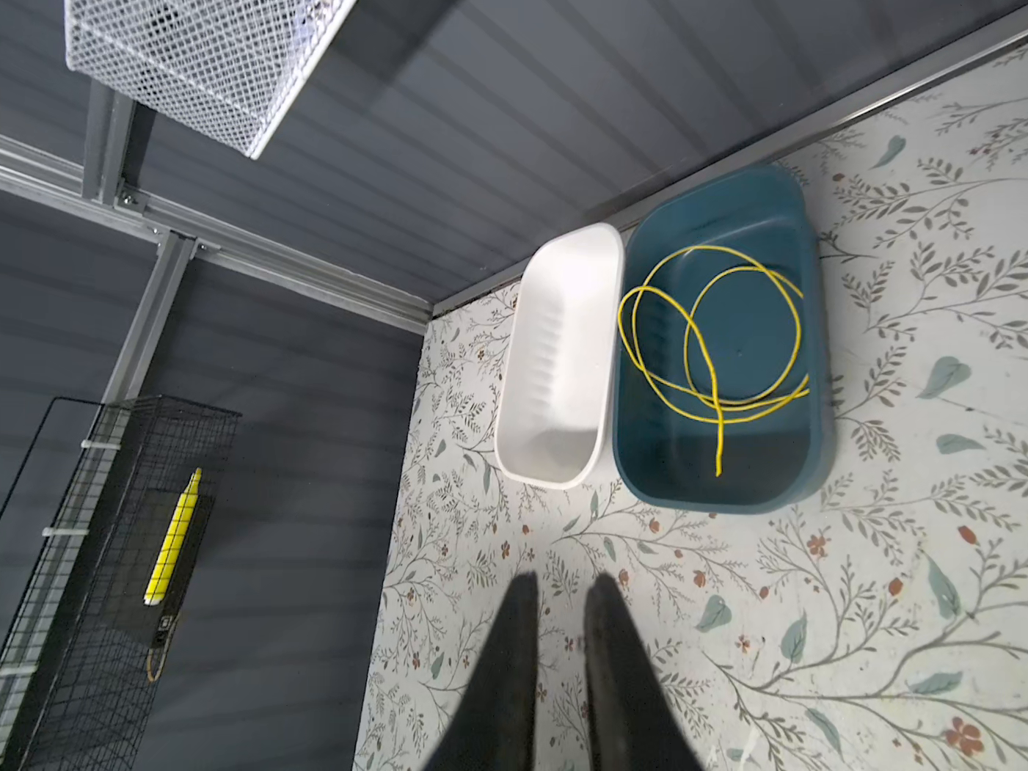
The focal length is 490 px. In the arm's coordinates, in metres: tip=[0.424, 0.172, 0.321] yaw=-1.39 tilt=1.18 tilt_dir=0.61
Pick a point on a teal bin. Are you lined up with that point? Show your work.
Teal bin: pixel (747, 213)
Where the gripper would land if lowered vertically: (941, 613)
Gap right in the image ~ -0.040 m
Gap up in the image ~ 0.286 m
Image right, in the arm's axes = (cos(yaw), sin(yaw)) = (cos(-1.39), sin(-1.39)) = (0.180, -0.984)
Image up, in the arm's axes = (-sin(yaw), cos(yaw)) = (0.984, 0.180)
Move = gap right * image right + gap up * image up = -0.040 * (0.180, -0.984) + 0.286 * (0.984, 0.180) = (0.274, 0.091) m
Goal = tip + move = (0.424, 0.172) + (0.274, 0.091) = (0.698, 0.263) m
Distance to move = sqrt(0.274**2 + 0.091**2) = 0.289 m
Lined up (within 0.02 m)? 0.289 >= 0.02, so no
